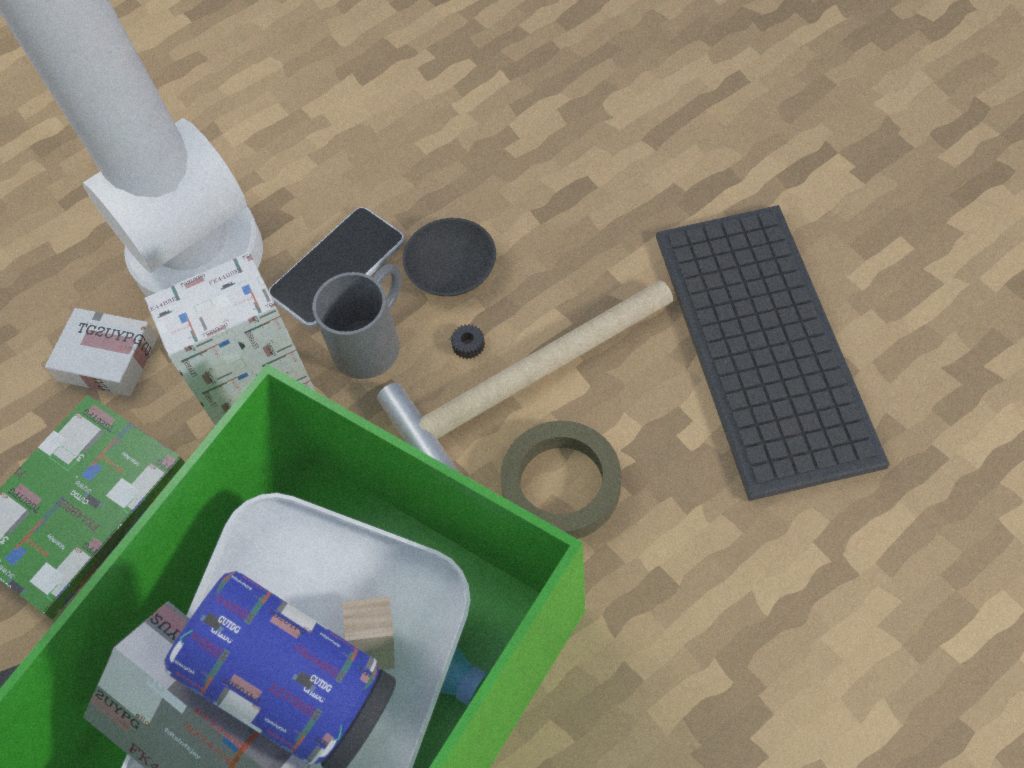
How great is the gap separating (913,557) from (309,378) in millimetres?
569

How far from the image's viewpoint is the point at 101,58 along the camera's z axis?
3.022 feet

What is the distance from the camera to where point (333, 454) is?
100.1cm

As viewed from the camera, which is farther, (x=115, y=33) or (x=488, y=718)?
(x=115, y=33)

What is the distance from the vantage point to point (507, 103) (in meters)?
1.258

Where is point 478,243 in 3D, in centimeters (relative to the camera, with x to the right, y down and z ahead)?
(-3.4, -14.5, 115.4)

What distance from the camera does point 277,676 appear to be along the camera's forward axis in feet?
2.445

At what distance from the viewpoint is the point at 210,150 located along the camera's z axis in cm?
105.8

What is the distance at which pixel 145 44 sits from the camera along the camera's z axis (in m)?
1.341

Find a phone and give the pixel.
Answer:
(335, 256)

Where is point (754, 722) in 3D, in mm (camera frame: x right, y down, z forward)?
(199, 277, 920)

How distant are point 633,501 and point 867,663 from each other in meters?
0.240

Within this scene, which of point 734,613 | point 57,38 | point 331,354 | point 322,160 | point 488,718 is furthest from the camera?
point 322,160

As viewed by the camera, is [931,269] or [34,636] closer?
[34,636]

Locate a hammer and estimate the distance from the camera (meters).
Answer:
(514,375), 1.061 meters

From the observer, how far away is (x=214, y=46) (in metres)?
1.331

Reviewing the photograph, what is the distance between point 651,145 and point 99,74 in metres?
0.570

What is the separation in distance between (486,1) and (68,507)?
0.748m

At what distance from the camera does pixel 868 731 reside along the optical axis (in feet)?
2.986
